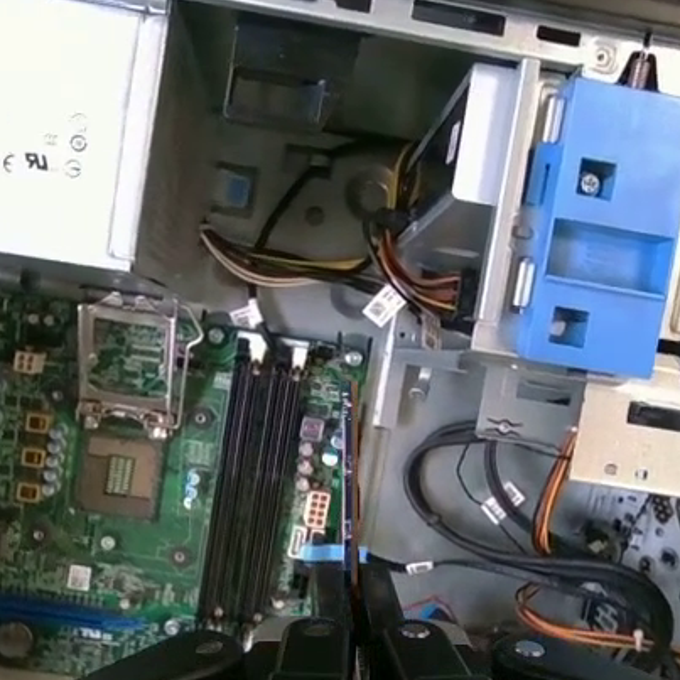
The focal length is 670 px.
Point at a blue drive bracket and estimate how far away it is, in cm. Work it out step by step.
Position in the image: (604, 193)
Edge pixels: (574, 366), (625, 86)
Apparent size = √((625 − 574)² + (366 − 86)²) = 285 px
True size ≈ 8.2 cm
Depth = focal length × true size / apparent size = 670 × 8.2 / 285 = 19.3 cm
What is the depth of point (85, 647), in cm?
35.9
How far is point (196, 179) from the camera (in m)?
0.294
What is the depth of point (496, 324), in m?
0.204
